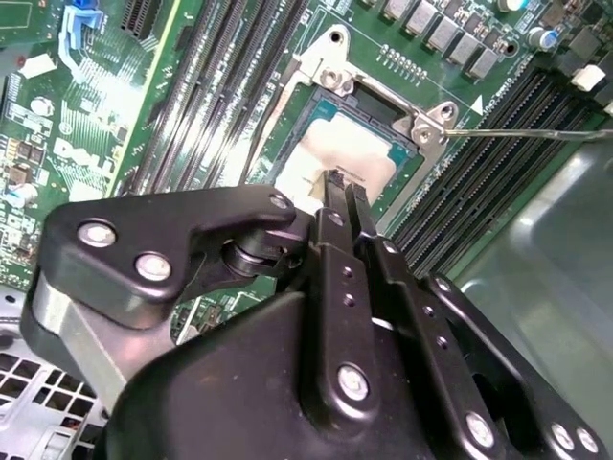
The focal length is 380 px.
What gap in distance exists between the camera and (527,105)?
6.21 inches

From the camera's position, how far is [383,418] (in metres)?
0.07

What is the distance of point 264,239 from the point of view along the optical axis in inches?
4.21

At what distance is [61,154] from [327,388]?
0.540 feet

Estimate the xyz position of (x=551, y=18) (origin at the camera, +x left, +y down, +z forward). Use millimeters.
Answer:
(-94, -79, 143)

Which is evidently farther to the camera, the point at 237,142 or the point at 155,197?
the point at 237,142

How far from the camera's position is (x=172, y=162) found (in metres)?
0.17

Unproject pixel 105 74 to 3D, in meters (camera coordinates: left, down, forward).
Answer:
(0.080, -0.061, 0.151)

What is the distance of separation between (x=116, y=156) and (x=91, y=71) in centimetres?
3.6

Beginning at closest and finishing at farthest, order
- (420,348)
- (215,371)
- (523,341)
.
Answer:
1. (215,371)
2. (420,348)
3. (523,341)

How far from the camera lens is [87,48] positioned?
0.479 ft

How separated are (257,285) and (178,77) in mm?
109

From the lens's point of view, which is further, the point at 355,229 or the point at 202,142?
the point at 202,142

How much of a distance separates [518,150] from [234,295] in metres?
0.16

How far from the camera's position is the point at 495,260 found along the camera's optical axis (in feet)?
0.62

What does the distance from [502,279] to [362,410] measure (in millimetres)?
147

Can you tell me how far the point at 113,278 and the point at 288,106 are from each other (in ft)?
0.37

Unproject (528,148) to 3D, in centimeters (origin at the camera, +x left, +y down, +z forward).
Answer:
(-9.9, -3.5, 16.6)

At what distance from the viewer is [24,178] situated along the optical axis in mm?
172

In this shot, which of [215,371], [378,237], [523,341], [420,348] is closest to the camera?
[215,371]

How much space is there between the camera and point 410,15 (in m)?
0.14

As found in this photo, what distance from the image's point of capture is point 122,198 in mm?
82
